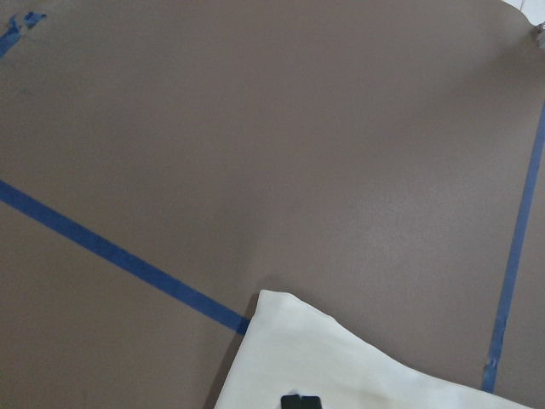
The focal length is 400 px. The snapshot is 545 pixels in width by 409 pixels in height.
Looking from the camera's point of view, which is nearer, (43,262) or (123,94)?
(43,262)

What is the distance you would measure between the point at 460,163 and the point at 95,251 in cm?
28.4

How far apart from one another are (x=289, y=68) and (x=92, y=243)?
194 mm

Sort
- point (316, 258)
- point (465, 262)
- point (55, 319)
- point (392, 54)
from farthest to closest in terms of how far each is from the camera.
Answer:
point (392, 54)
point (465, 262)
point (316, 258)
point (55, 319)

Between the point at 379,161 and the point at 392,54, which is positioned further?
the point at 392,54

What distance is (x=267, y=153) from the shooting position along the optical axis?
28.5 centimetres

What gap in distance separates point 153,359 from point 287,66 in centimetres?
23.1

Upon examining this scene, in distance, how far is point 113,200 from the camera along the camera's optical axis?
0.809 ft

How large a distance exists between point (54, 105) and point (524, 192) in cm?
37.0

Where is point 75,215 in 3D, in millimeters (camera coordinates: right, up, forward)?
(-119, -5, 238)

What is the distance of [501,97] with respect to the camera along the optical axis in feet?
1.202

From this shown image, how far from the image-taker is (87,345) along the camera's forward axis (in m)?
0.218

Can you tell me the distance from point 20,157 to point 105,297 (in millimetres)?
101

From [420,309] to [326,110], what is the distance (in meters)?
0.163

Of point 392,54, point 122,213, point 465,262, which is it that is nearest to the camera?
point 122,213

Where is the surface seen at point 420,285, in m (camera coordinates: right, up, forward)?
(0.106, -0.057, 0.284)

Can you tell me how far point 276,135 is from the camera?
0.292 metres

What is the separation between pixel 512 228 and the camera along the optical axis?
32.2 cm

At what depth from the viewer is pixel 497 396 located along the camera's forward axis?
0.882 ft

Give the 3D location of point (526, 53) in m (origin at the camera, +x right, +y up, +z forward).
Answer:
(0.254, 0.154, 0.395)

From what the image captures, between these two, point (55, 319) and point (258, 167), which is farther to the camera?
point (258, 167)

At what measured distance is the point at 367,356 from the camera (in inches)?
10.08

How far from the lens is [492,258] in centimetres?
30.8
